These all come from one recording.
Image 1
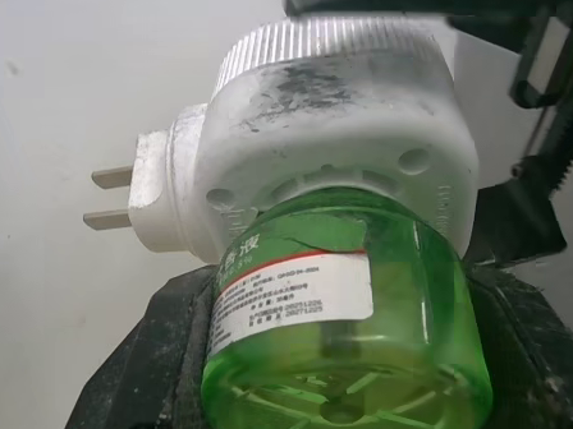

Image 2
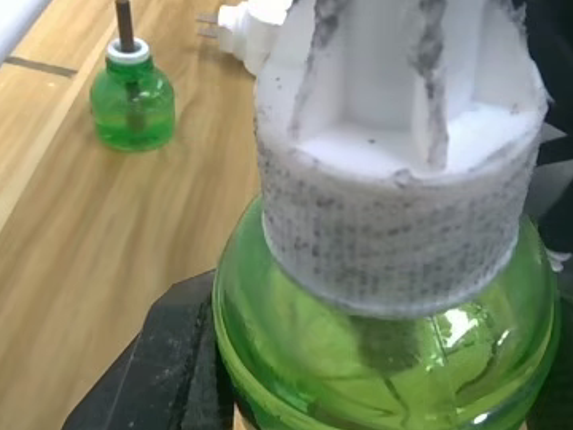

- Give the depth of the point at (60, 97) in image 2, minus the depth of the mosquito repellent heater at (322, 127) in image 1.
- 24.7 centimetres.
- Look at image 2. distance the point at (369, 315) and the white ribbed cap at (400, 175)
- 1.6 centimetres.
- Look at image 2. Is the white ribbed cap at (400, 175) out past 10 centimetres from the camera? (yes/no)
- No.
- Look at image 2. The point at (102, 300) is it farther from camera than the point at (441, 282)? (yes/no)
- Yes.
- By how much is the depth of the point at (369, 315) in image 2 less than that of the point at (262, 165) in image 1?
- 2.2 centimetres.
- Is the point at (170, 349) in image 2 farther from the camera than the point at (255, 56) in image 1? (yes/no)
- No.
